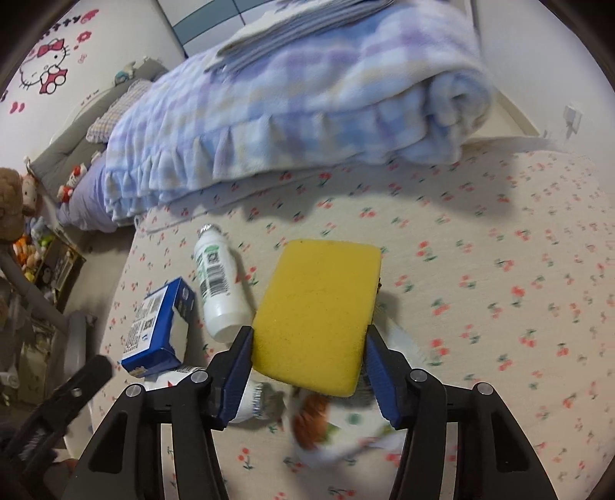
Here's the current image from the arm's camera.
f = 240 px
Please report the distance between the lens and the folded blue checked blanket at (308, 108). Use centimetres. about 16.7 cm
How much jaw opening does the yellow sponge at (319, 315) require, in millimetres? about 59 mm
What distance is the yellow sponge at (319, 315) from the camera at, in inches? about 4.6 in
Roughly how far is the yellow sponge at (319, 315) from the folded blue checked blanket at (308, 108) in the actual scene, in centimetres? about 16.7 cm
